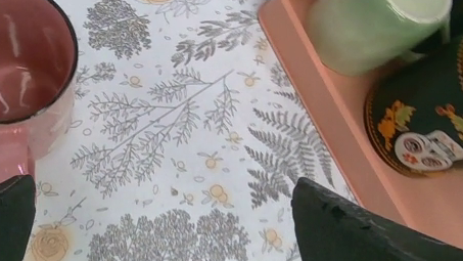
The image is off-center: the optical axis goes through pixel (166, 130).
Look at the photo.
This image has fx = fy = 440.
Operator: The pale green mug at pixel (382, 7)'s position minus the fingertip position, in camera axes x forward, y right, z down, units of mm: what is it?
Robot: 186, 168, -113
